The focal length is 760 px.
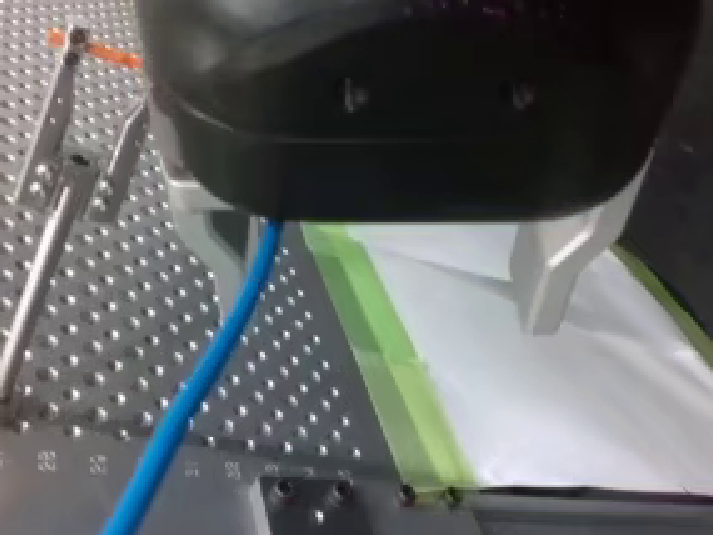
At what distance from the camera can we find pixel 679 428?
1.932 feet

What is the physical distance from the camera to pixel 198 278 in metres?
0.430

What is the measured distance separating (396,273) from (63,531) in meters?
0.317

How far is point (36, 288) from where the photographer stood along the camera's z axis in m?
0.266

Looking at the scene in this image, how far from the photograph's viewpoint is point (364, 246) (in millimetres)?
556

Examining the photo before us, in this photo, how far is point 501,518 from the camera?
15.97 inches

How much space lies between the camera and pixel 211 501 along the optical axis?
0.319 m

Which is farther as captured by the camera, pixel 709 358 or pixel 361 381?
pixel 709 358

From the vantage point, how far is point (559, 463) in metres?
0.465

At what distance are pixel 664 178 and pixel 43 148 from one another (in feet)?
2.384

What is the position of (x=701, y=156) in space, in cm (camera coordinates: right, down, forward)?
(34.8, -11.2, 78.5)

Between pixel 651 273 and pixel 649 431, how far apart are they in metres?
0.319

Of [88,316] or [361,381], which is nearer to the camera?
[88,316]

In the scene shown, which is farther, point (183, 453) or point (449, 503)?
point (449, 503)

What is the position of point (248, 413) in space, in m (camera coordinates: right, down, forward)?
(-0.052, 0.071, 0.368)

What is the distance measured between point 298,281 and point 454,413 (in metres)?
0.125

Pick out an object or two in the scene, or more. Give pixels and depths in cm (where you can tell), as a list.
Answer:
- forked clip (48,131): 22.8 cm
- blue cable (206,371)

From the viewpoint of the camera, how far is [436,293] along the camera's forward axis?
555 mm
